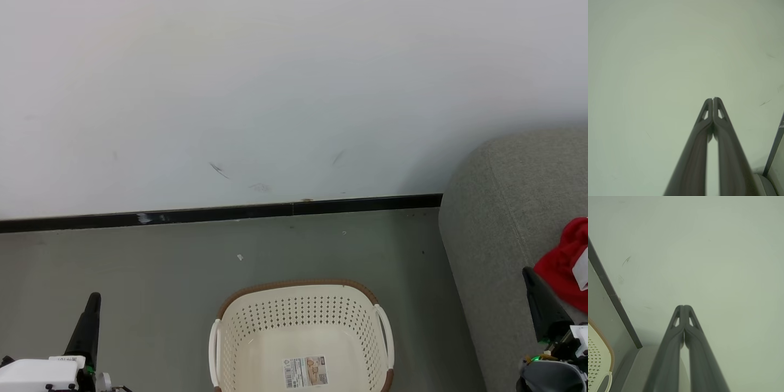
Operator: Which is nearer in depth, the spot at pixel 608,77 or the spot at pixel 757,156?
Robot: the spot at pixel 608,77
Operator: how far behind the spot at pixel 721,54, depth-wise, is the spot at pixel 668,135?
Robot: ~28.8 cm
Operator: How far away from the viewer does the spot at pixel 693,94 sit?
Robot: ~60.8 cm
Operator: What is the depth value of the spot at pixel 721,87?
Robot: ~57.8 cm
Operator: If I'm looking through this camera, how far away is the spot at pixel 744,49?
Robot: ~47.4 cm
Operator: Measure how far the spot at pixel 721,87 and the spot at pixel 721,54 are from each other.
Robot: ~14.9 cm
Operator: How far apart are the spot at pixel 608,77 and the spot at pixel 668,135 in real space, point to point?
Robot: ~41.9 cm
